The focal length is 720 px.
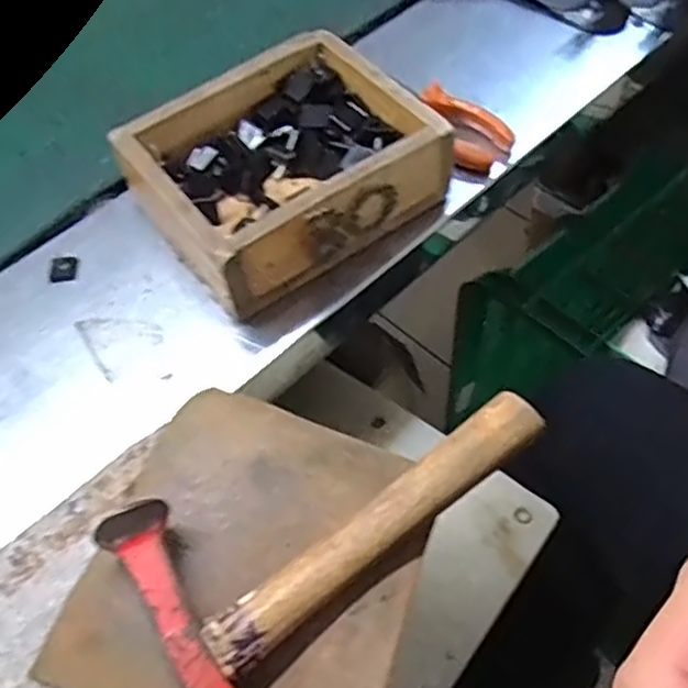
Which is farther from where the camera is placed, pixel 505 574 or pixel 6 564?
pixel 505 574

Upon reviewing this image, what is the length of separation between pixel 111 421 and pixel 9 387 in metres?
0.075

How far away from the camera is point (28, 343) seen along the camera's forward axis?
1.541ft

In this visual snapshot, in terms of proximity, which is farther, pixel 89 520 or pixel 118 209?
pixel 118 209

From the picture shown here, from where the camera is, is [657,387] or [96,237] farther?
[657,387]

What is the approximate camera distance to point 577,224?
2.700 ft

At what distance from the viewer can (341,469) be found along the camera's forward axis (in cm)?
38.1

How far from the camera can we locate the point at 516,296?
0.727m

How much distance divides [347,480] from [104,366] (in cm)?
18.1

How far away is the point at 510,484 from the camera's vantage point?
514mm

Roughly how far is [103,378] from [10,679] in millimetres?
181

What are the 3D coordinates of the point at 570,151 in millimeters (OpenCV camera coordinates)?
(380, -323, 1213)

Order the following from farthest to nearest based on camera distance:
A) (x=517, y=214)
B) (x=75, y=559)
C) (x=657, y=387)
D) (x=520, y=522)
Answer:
(x=517, y=214) → (x=657, y=387) → (x=520, y=522) → (x=75, y=559)

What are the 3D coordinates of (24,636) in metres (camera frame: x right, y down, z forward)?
(-0.148, 0.135, 0.335)

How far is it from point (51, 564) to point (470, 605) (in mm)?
262

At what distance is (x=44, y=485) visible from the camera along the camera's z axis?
41.3 cm

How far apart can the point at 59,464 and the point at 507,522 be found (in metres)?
0.293

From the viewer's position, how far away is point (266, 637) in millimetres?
307

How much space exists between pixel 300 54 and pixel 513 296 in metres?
0.328

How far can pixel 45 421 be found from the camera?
43.7cm

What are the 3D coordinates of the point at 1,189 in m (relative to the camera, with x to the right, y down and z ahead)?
(-0.282, -0.127, 0.598)

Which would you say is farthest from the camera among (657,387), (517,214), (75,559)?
(517,214)

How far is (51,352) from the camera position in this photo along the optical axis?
46.5 centimetres
